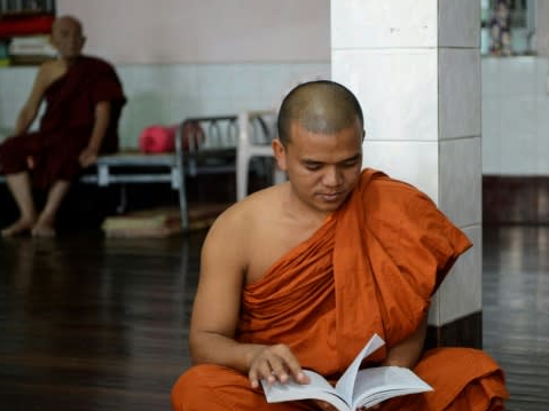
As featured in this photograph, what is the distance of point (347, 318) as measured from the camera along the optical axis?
8.61 feet

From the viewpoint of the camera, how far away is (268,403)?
2.57 metres

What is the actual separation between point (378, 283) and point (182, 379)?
478mm

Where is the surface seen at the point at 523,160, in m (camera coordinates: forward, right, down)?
(7.70, 1.59, -0.29)

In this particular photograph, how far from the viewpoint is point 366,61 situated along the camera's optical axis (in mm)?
3308

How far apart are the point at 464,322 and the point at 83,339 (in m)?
1.61

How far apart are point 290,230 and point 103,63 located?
5.36m

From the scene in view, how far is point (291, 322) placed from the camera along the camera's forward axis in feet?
8.91

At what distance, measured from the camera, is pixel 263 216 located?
9.04ft

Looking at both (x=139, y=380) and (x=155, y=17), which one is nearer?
(x=139, y=380)

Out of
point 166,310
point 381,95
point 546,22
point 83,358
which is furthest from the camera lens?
point 546,22

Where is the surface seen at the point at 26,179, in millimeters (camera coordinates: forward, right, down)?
(7925, -1602, -171)

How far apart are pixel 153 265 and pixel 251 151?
1.38 metres

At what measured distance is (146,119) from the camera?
882 centimetres

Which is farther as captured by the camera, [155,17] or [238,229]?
[155,17]

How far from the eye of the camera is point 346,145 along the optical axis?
8.50 feet

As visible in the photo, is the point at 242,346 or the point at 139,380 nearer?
the point at 242,346

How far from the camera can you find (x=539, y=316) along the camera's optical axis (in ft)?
15.3

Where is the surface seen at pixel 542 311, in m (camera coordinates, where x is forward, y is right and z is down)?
(4.77, 1.06, 0.42)

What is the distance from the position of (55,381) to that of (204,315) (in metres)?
1.25

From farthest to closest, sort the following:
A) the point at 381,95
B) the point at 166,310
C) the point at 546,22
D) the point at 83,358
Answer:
the point at 546,22, the point at 166,310, the point at 83,358, the point at 381,95

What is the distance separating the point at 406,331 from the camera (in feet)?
8.83

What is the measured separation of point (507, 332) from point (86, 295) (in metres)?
1.94
